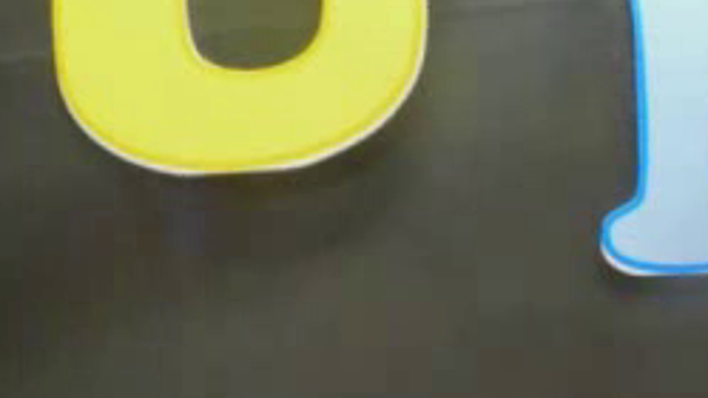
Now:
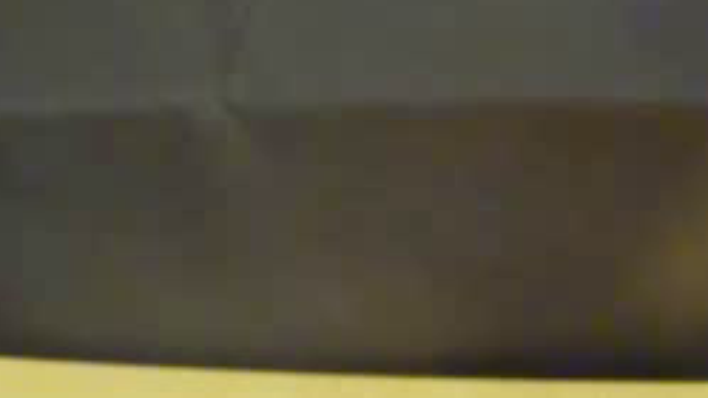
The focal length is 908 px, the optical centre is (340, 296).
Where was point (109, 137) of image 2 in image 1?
out of view
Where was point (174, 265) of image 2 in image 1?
out of view
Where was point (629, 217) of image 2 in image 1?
out of view
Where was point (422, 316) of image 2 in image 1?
out of view
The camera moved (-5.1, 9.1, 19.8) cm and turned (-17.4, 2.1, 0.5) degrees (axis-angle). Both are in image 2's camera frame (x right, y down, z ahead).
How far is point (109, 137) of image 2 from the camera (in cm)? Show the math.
Same point in image 1: out of view, so can't triangulate
Depth by eye ≈ 55.9 cm
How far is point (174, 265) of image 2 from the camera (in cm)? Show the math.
Same point in image 1: out of view, so can't triangulate
Depth by eye ≈ 59.0 cm
